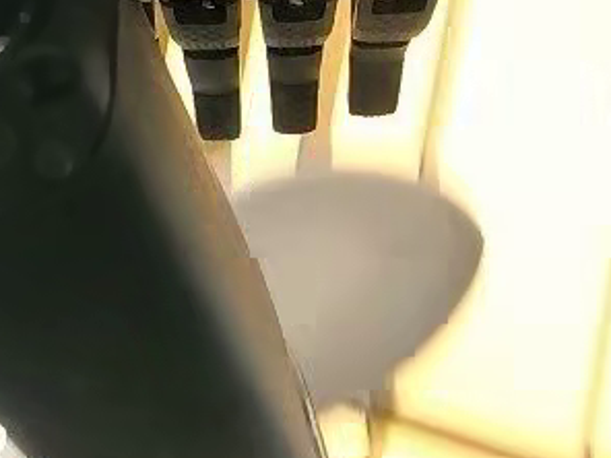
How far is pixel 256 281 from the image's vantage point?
0.254ft

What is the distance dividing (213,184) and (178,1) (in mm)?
53

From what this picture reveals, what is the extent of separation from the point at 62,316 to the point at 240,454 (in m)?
0.035

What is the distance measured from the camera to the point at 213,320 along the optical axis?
0.218 feet

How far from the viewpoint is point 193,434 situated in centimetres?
7.5

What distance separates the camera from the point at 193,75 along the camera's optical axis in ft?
0.507

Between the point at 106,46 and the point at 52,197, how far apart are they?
1.4 centimetres

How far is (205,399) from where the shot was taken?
0.238 feet

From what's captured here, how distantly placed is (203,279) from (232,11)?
0.079 m

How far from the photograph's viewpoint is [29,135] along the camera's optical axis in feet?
0.161

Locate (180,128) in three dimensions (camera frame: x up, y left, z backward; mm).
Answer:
(10, 12, -61)

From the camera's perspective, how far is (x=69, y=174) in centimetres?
5.2

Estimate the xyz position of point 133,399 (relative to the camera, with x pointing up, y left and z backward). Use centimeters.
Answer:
(-1.9, 1.9, -6.8)

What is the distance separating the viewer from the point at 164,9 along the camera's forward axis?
0.127 metres

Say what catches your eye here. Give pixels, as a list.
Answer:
- plate (364, 277)
